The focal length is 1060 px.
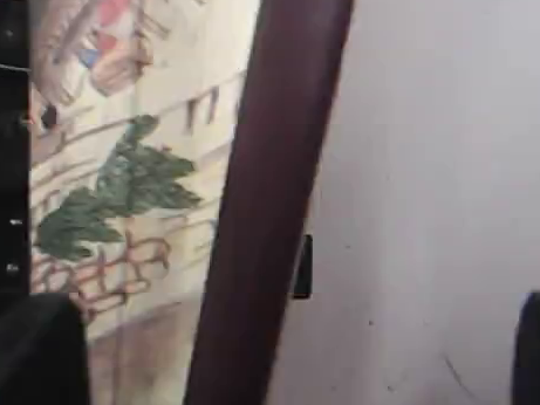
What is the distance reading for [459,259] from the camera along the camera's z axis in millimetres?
375

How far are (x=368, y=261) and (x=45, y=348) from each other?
1.153ft

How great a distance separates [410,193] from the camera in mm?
422

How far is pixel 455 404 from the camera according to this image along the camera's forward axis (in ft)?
1.183

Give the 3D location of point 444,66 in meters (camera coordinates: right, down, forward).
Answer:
(0.069, -0.054, 0.415)

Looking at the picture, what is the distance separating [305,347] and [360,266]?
6.1 cm

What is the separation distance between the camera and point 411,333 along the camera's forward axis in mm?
400

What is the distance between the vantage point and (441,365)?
0.374 metres

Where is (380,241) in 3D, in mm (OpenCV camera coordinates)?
(46, 16, 442)

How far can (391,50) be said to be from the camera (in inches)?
18.38

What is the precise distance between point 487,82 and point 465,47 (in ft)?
0.088

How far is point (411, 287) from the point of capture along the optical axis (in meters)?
0.407

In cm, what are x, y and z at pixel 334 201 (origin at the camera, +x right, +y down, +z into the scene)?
(3.0, 0.0, 49.7)

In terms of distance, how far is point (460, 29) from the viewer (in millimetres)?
408

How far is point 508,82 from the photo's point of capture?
0.365m
